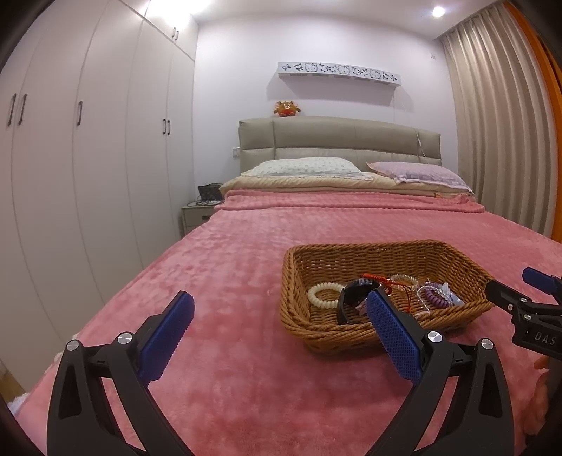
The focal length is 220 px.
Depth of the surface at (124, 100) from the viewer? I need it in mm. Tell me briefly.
The camera is 827mm from the surface at (124, 100).

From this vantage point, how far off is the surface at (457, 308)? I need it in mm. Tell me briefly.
I'd estimate 154mm.

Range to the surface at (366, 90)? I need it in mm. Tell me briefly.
The camera is 1610mm from the surface at (366, 90).

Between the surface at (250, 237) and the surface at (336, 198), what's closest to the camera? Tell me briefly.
Pretty sure it's the surface at (250, 237).

